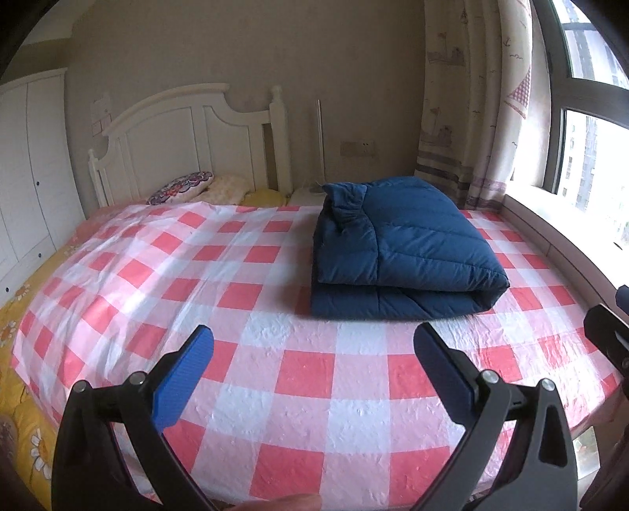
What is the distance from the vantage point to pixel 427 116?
786mm

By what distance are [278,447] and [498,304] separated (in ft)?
1.138

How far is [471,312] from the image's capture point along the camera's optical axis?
10.37 inches

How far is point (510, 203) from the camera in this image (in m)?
0.501

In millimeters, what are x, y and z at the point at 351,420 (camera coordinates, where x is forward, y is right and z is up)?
(187, 36, -151)

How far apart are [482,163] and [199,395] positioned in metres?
0.773

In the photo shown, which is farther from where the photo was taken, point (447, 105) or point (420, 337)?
point (447, 105)

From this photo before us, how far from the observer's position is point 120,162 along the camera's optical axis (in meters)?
1.150

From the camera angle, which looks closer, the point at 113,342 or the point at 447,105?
the point at 113,342

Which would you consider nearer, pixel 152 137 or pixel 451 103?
pixel 451 103

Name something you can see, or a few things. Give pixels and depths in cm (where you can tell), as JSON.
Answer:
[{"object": "patterned curtain", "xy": [471, 118], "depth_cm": 56.2}, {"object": "blue padded garment", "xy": [400, 252], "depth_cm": 25.4}, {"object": "white headboard", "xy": [177, 138], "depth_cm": 108.7}, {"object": "red-and-white checked sheet", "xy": [299, 377], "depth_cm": 23.1}, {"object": "wardrobe", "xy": [28, 165]}]

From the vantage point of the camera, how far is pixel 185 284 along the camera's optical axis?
0.365m

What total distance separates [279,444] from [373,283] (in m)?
0.194

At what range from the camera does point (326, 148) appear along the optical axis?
113.7cm

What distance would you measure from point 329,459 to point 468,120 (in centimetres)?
91.9

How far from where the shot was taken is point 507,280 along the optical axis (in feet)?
0.758

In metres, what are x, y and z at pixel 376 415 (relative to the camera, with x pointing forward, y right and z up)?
(0.189, 0.060, -0.148)

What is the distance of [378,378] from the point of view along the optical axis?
0.223 metres
